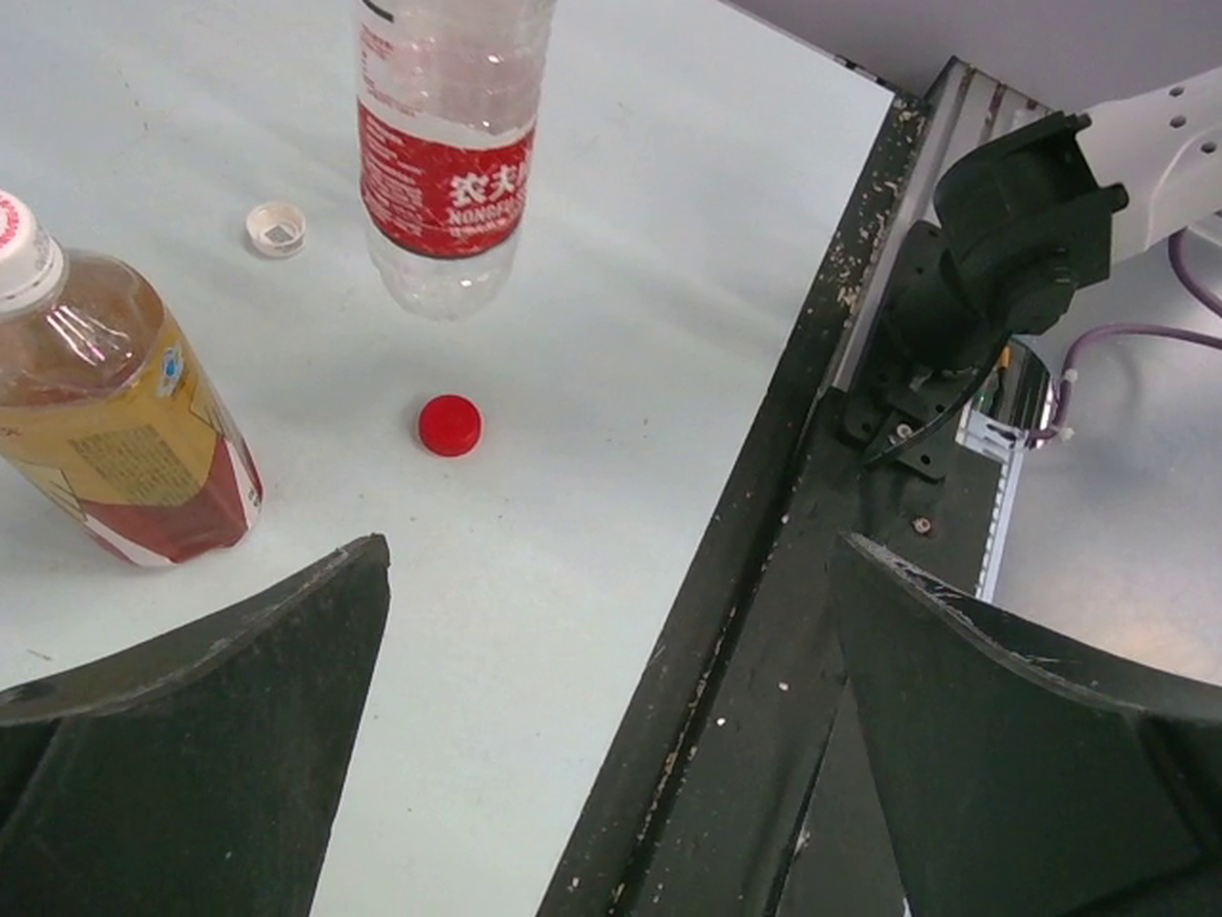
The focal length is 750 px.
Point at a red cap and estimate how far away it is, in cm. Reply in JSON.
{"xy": [447, 425], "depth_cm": 38.6}
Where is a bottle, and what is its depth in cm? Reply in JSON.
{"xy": [451, 67], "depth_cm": 22.0}
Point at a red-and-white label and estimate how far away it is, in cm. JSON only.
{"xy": [440, 199], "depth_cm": 25.1}
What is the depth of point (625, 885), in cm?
32.7
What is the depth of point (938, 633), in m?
0.099
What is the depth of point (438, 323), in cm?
42.2
